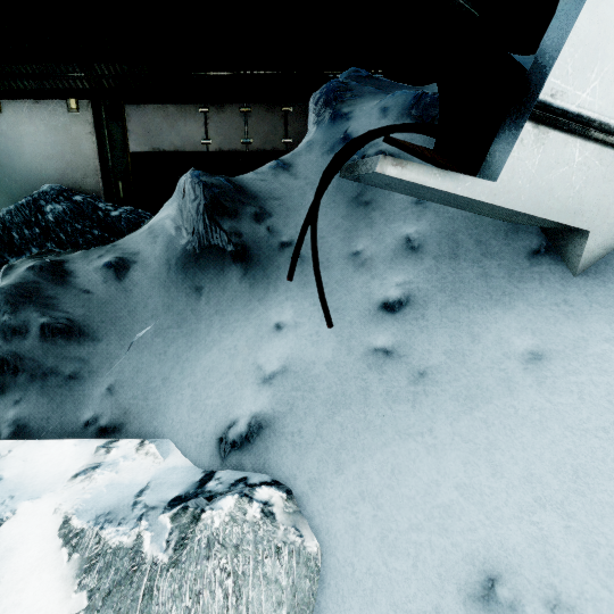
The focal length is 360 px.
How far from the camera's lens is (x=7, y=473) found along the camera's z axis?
1.40 metres

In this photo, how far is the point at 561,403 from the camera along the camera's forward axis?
3.52ft

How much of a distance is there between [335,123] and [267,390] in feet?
6.94

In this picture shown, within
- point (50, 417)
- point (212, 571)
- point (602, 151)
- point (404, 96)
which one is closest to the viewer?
point (212, 571)

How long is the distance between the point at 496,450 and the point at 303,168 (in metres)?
2.16

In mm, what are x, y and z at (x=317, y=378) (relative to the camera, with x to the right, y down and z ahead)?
(42, 295, 1492)

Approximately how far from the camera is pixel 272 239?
7.32 ft

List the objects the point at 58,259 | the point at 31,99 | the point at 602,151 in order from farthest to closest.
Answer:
the point at 31,99, the point at 58,259, the point at 602,151

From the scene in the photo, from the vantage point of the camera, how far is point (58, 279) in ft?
8.18

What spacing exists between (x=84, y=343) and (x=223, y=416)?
1.20 m

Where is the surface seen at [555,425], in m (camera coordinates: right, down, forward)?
(0.70, 0.34, 1.04)

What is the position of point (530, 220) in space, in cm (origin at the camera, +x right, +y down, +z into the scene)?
(79, -31, 134)

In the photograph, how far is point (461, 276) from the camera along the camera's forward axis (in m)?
1.52

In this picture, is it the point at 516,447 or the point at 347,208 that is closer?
the point at 516,447

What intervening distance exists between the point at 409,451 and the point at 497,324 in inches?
22.2

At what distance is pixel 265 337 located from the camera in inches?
70.6

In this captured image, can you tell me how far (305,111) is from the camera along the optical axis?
483 centimetres

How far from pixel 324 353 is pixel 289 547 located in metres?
0.75

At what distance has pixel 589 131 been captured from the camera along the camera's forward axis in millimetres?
1188

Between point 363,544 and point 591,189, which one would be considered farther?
point 591,189

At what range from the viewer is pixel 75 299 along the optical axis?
2391 millimetres

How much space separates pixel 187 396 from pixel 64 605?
899 millimetres
